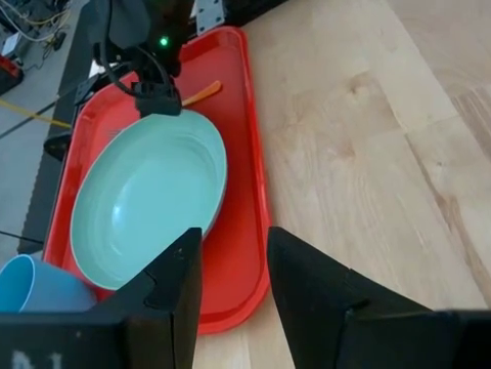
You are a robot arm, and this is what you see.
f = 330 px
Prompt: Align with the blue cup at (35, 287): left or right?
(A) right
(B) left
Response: (B) left

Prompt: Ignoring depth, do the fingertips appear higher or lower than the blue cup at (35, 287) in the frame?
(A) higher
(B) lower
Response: (A) higher

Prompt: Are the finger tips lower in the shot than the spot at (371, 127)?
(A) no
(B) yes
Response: (B) yes

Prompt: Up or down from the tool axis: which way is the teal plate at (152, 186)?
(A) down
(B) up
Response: (A) down

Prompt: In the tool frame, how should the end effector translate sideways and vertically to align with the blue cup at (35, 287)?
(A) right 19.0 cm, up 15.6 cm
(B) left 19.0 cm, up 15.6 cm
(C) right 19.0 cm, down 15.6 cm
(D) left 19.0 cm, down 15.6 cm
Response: (D) left 19.0 cm, down 15.6 cm

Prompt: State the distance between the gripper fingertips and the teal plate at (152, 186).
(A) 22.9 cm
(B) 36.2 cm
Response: (B) 36.2 cm

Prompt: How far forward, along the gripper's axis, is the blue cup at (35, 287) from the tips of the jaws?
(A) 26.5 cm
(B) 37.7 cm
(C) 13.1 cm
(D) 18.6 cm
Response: (D) 18.6 cm

